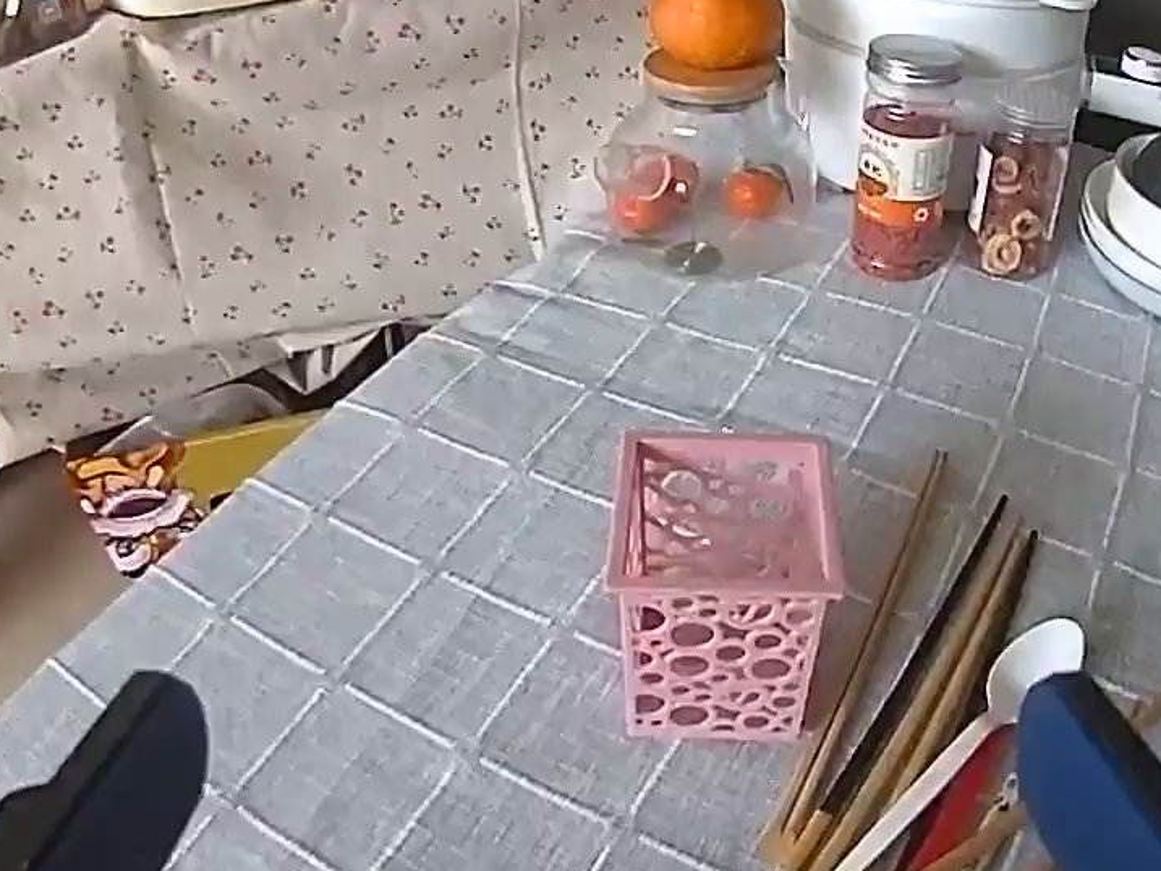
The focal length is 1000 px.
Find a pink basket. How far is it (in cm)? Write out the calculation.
Position in the image: (727, 530)
Edges: (719, 738), (727, 435)
Apparent span = √((727 − 719)² + (738 − 435)²) = 303 px
Physical span ≈ 11.6 cm
Depth = focal length × physical span / apparent span = 1000 × 11.6 / 303 = 38.3 cm
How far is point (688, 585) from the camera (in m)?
0.312
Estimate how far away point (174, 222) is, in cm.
68.7
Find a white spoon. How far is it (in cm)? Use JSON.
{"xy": [1051, 646], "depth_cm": 37.5}
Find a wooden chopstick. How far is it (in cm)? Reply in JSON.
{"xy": [799, 792], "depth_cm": 35.0}
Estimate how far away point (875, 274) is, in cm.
61.1
